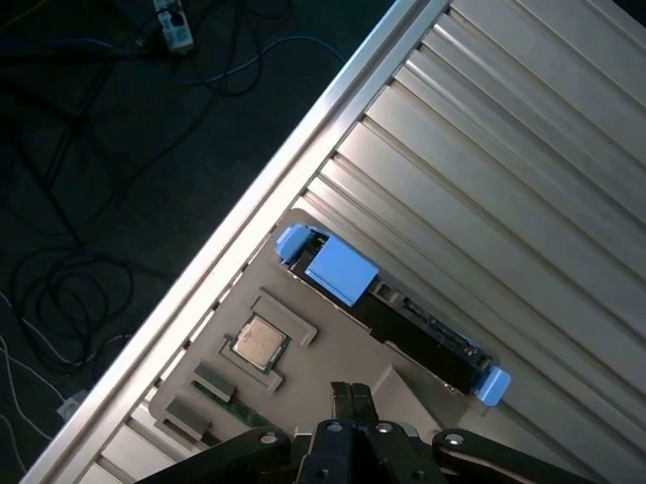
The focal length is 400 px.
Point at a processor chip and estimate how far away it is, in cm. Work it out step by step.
Pixel: (258, 343)
Edge pixels: (241, 331), (278, 355)
Apparent span = sqrt((278 - 241)^2 + (355 - 331)^2) = 44 px
Real span: about 3.4 cm
Depth = focal length * real span / apparent span = 400 * 3.4 / 44 = 30.9 cm
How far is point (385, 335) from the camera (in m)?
0.178
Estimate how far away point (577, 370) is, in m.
0.341
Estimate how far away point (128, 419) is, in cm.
32.8
